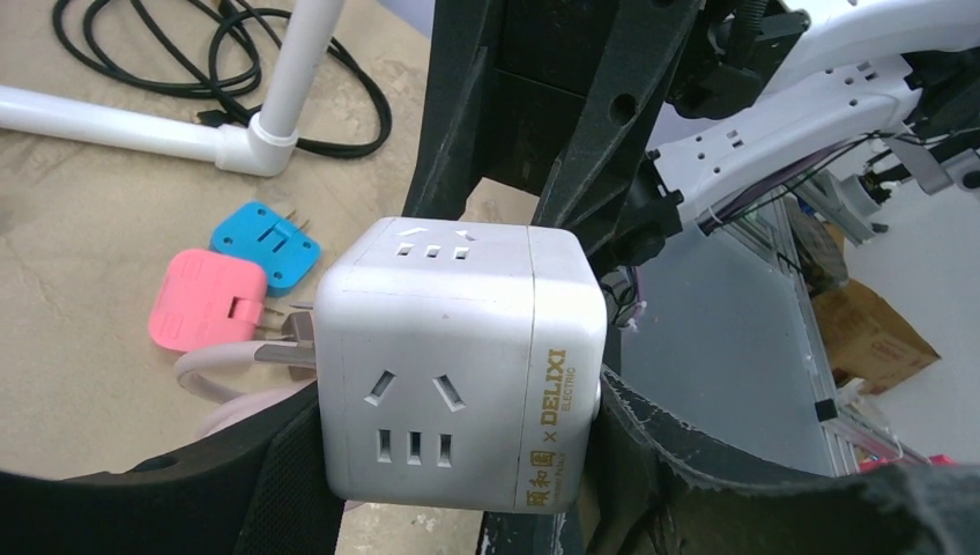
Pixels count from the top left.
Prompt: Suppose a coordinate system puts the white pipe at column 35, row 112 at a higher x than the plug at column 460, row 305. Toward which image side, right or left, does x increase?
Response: Left

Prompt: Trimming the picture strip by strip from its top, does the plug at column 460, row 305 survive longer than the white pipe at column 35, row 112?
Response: Yes

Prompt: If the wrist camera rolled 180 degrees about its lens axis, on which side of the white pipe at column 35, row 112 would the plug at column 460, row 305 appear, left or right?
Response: Left

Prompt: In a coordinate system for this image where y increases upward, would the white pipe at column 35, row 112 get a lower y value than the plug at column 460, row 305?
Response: No

